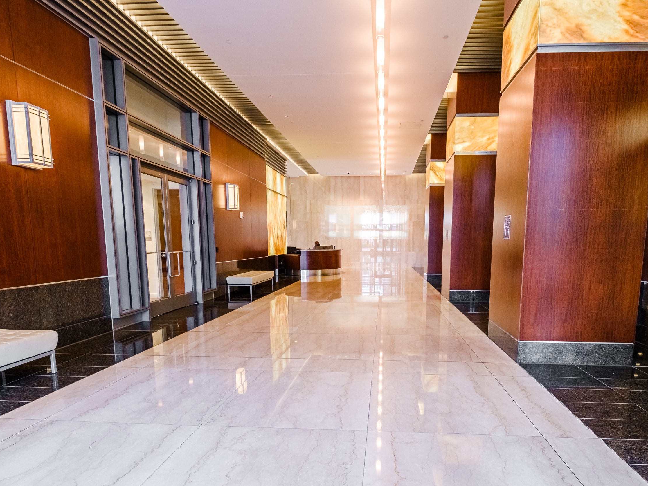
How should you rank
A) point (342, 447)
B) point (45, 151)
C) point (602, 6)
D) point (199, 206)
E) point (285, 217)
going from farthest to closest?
point (285, 217)
point (199, 206)
point (45, 151)
point (602, 6)
point (342, 447)

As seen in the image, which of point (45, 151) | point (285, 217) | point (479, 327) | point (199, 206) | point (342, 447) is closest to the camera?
point (342, 447)

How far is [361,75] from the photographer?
582cm

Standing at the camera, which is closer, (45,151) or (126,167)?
(45,151)

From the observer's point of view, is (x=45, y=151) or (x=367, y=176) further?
(x=367, y=176)

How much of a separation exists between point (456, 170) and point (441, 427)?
5.72 meters

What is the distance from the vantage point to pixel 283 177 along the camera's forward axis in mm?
15749

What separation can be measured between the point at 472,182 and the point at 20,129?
24.0 ft

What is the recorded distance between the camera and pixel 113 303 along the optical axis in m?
5.00

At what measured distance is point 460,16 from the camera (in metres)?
4.25

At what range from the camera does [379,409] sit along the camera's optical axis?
2595mm

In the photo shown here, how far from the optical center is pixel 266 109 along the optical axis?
7.54m

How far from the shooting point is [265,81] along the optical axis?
6119mm

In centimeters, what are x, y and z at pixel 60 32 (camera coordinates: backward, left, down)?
(-427, 344, -275)

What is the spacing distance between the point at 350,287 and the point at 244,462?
23.4 ft

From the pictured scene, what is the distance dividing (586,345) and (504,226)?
1610 millimetres

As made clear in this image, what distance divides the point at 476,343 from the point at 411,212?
14125mm

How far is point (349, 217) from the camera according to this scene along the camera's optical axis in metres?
18.3

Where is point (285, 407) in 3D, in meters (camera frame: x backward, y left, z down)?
(-2.67, 0.32, 1.37)

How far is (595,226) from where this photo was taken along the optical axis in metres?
3.41

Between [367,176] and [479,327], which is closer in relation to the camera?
[479,327]

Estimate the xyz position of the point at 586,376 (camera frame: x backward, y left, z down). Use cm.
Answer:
(-325, -272, 138)

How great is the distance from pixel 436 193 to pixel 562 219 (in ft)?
24.6
